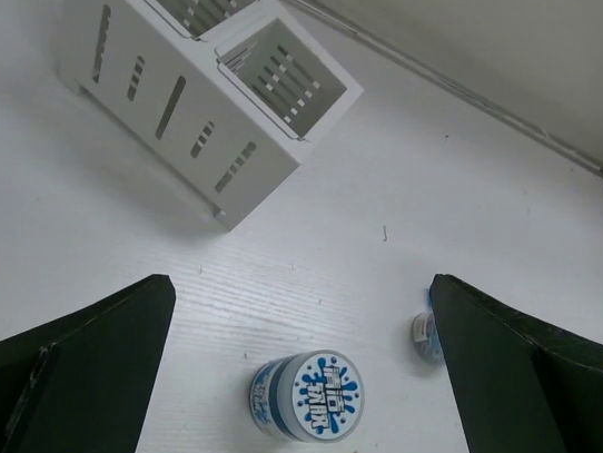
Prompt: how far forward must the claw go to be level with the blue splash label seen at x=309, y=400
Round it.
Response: About 2cm along the axis.

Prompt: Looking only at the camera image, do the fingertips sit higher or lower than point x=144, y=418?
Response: The fingertips are higher in the camera image.

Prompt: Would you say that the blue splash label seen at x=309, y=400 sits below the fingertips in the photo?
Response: Yes.

